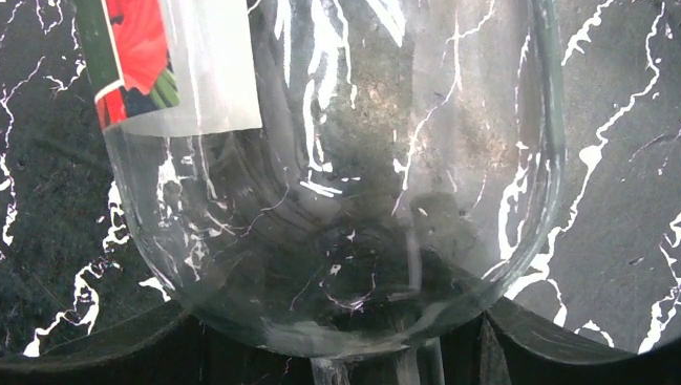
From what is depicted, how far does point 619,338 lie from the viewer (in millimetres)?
150

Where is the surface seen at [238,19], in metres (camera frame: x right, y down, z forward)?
(-0.016, -0.028, 0.075)

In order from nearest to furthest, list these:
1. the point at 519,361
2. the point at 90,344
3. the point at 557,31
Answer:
the point at 519,361
the point at 90,344
the point at 557,31

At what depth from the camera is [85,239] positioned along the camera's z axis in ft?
0.513

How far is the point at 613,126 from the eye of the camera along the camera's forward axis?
0.472ft

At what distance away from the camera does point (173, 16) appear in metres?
0.073

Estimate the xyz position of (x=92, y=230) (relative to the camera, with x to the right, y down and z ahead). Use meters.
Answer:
(-0.082, 0.013, 0.156)

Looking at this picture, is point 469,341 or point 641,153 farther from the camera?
point 641,153

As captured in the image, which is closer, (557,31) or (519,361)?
(519,361)

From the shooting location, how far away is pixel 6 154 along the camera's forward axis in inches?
6.10

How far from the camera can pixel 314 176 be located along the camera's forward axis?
8.1 centimetres

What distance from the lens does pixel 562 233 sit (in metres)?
0.148

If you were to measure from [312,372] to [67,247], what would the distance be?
0.093 metres

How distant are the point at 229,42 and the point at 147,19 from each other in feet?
0.041

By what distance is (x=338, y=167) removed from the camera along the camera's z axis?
3.21 inches

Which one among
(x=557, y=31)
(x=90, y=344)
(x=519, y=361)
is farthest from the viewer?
(x=557, y=31)

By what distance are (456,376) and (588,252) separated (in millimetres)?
82

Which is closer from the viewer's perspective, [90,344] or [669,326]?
[90,344]

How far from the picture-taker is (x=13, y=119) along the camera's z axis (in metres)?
0.154

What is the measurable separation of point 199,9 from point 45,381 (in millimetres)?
55

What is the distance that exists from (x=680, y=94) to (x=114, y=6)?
0.527ft

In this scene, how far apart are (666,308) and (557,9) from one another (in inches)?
4.24

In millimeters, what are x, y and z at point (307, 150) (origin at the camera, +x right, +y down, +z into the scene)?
(-6, -7, 81)
